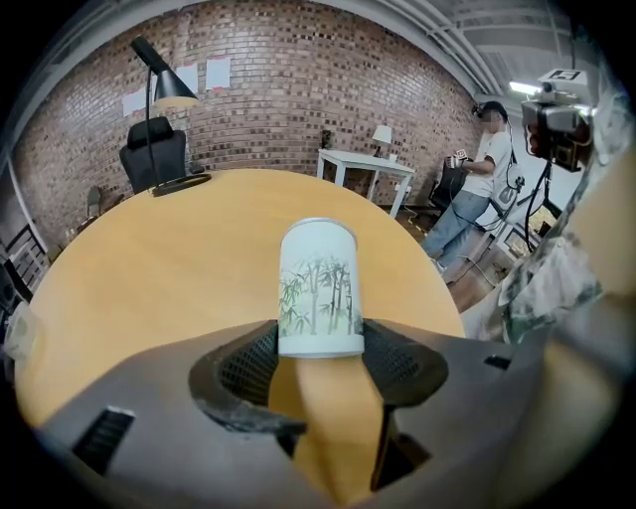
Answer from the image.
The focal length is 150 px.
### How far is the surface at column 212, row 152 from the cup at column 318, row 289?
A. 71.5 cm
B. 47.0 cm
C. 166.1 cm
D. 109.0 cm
C. 166.1 cm

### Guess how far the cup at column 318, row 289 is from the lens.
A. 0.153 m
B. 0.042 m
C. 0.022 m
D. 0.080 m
D. 0.080 m

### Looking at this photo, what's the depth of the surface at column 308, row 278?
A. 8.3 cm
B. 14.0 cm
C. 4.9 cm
A. 8.3 cm

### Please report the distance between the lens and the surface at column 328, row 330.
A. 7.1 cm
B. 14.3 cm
A. 7.1 cm

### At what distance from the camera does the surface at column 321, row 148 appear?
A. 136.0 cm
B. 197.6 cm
A. 136.0 cm

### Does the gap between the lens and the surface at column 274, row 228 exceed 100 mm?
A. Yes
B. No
A. Yes

